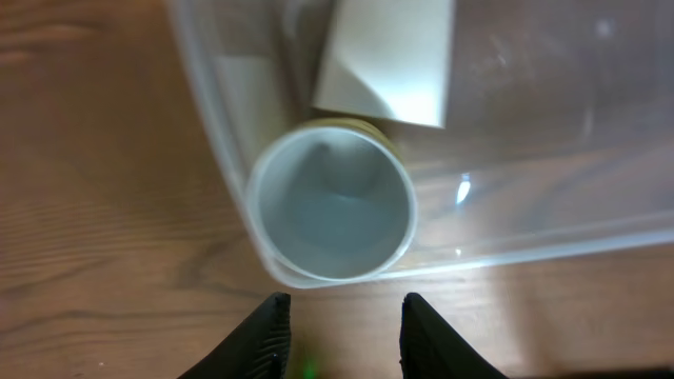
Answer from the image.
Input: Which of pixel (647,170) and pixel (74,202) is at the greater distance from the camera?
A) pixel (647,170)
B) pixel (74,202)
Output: B
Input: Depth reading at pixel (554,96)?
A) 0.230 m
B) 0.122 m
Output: A
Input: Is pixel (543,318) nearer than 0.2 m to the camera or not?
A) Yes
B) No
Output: B
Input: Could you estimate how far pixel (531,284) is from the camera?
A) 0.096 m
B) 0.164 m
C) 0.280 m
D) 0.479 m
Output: C
